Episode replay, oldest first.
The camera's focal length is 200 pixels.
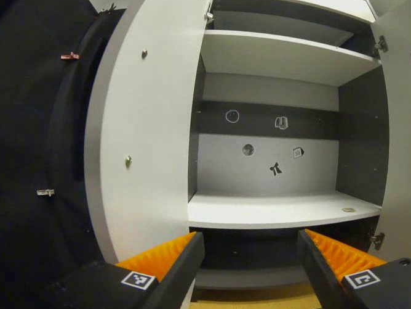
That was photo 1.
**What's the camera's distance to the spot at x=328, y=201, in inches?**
18

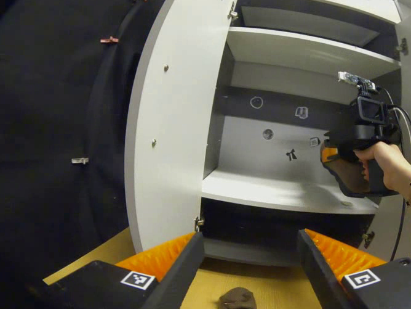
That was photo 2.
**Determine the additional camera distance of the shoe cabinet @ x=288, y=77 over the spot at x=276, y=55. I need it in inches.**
4

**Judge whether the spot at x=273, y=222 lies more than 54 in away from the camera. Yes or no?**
No

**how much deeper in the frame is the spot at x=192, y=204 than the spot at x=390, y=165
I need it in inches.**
9

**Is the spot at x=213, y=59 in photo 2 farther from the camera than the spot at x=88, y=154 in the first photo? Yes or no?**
Yes

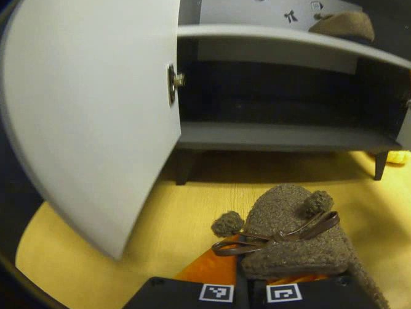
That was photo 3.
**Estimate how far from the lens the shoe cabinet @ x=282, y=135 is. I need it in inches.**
13

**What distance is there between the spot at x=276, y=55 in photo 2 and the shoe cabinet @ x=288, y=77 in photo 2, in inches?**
5

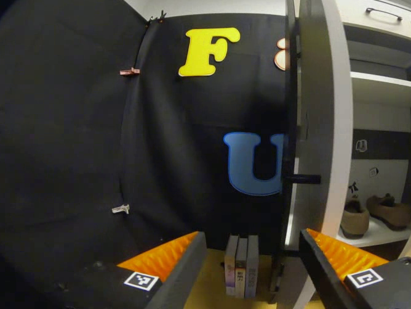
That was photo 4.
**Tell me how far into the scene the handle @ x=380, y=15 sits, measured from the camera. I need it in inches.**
9

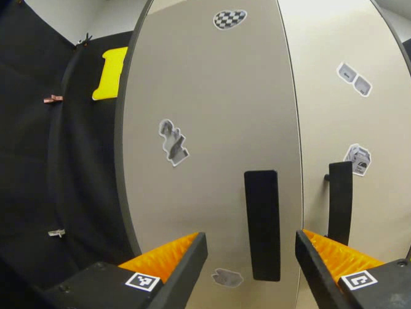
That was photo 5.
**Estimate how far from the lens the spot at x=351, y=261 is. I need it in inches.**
3

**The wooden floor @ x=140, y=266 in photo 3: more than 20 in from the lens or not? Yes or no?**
No

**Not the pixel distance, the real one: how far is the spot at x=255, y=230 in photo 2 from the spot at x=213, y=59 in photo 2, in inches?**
23

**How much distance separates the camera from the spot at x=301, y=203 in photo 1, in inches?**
19

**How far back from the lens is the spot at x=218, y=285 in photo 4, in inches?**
25

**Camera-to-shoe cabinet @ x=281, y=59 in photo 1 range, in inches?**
18

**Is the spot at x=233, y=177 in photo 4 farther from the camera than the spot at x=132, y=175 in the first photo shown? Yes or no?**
Yes

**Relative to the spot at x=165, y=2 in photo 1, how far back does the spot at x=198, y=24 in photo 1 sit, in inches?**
6

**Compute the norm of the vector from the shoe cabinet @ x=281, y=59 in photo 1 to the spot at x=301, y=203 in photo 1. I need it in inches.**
18

